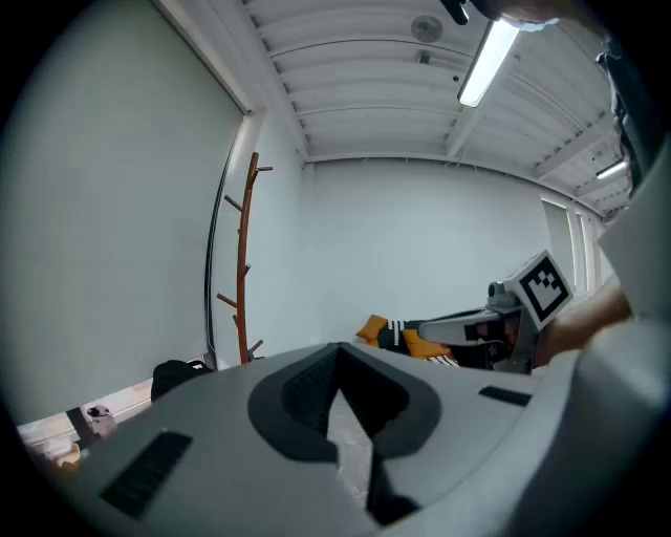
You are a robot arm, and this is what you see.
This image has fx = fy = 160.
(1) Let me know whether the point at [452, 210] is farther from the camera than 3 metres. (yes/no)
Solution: No.
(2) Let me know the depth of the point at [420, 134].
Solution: 1.42 metres.
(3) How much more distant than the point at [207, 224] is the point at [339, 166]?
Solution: 1.01 metres.
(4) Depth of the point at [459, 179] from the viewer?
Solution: 1.62 metres.
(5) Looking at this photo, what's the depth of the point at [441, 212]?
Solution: 1.64 metres.
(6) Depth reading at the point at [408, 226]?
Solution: 1.68 metres.
